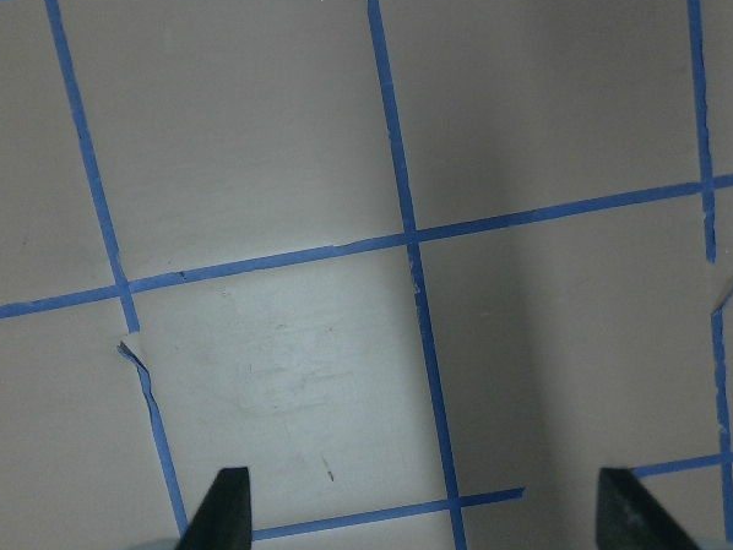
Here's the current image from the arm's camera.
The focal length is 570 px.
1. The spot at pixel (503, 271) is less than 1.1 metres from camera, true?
yep
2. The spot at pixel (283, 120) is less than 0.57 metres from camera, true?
yep
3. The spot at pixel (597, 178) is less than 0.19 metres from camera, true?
nope
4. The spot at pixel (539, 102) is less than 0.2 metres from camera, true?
nope
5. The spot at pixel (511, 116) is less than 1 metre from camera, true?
yep
